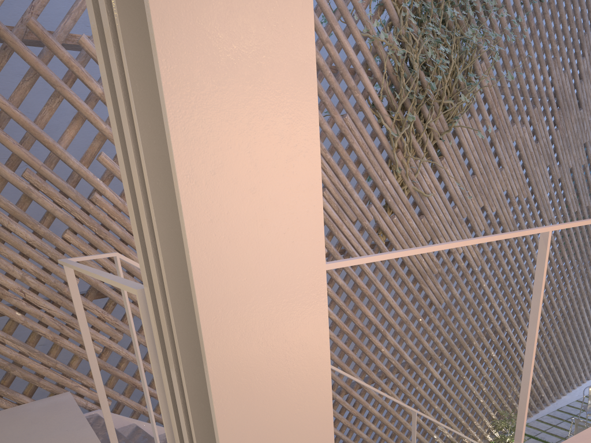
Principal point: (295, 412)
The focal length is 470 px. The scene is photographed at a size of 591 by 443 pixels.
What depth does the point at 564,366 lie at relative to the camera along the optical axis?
14.7 feet

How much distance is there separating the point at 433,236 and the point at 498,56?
0.91m

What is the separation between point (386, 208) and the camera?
2508 millimetres

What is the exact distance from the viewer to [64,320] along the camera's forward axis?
163 cm

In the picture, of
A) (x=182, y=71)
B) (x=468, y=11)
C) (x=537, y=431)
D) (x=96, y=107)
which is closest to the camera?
(x=182, y=71)

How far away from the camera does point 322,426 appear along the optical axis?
22.5 inches

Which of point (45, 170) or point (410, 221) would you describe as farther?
point (410, 221)

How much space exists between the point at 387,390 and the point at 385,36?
1.71m

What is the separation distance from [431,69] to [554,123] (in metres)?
1.56

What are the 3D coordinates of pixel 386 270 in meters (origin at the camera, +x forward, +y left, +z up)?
(2.57, -0.49, 0.77)

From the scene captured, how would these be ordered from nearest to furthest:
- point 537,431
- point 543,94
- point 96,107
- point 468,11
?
point 468,11 < point 96,107 < point 543,94 < point 537,431

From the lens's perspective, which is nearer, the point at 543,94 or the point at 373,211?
the point at 373,211

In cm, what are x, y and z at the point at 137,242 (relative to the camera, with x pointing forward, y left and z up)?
(53, 18, 19)

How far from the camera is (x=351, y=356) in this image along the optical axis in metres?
2.58

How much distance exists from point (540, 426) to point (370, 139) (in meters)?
2.93

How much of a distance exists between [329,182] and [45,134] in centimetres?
118

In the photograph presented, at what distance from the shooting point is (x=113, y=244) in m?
1.66

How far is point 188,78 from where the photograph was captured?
0.38 meters

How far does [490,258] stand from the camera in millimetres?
3176

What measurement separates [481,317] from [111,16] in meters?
3.25

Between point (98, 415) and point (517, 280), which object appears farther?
point (517, 280)

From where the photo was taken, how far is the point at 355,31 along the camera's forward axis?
2039 mm

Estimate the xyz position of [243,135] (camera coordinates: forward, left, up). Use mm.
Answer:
(416, 45, 242)
